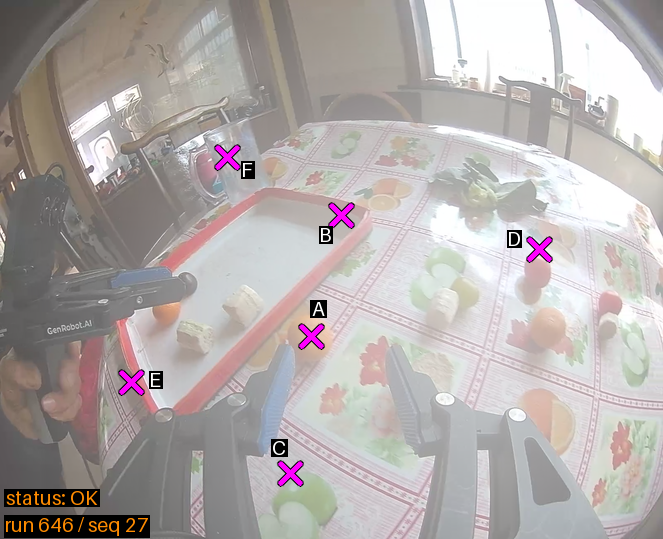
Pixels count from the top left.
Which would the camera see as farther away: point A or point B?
point B
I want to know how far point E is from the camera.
20.0 cm
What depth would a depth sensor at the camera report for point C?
13.7 cm
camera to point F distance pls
33.3 cm
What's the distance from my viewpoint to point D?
23.1 cm
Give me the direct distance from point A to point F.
31.9 cm
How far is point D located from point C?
33.5 cm
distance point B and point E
32.5 cm
